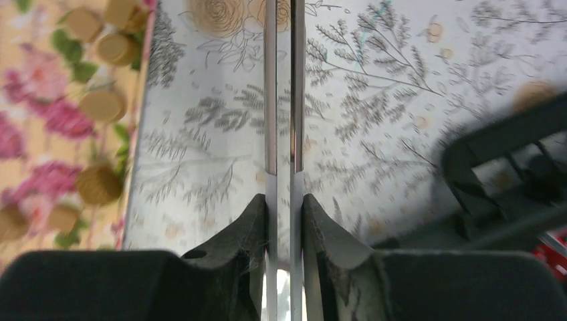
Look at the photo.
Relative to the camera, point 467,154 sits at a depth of 22.4 cm.
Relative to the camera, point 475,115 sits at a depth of 23.4 cm.
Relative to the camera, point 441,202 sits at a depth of 25.1 cm.
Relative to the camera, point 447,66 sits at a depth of 22.3 cm.
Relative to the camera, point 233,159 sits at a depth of 22.9 cm.
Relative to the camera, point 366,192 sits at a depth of 24.4 cm.
